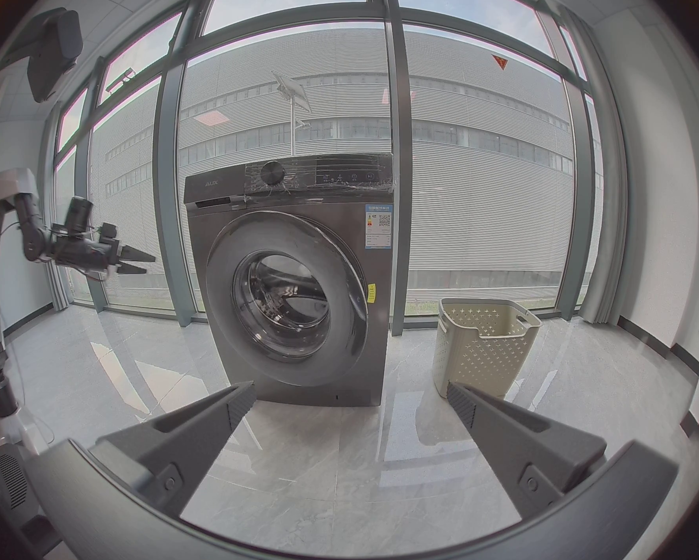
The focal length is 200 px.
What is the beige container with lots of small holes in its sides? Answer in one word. Basket
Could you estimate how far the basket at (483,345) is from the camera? approx. 23.6 inches
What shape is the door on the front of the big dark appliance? The door is round.
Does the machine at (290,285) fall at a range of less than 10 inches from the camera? no
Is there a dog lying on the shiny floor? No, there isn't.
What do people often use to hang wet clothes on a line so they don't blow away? Clothespins
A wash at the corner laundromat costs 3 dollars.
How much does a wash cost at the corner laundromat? 3 dollars
